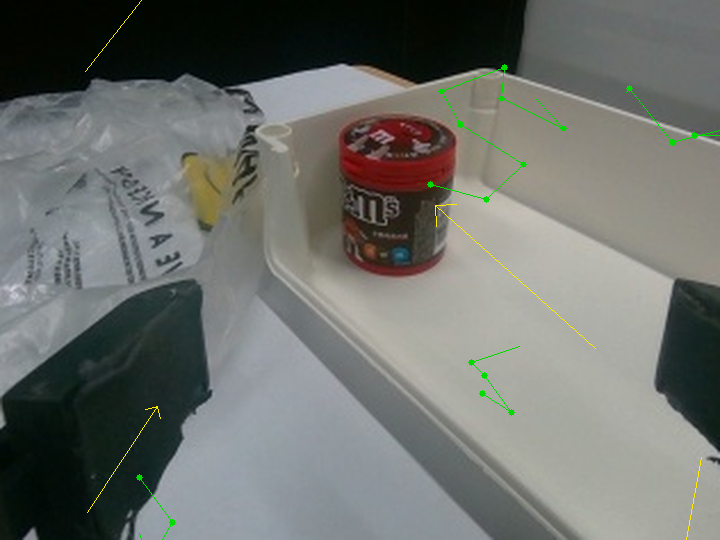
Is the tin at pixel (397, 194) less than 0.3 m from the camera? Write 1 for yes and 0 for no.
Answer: 1
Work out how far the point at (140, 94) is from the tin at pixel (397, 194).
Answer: 0.248 m.
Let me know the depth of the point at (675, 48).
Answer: 1.301 m.
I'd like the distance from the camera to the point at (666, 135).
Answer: 0.274 m.
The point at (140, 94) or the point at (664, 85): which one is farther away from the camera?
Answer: The point at (664, 85).
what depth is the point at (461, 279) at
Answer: 0.292 m.
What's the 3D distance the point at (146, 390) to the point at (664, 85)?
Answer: 1.656 m.
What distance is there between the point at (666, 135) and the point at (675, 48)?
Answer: 1.347 m.
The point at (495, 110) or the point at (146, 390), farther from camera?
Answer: The point at (495, 110).
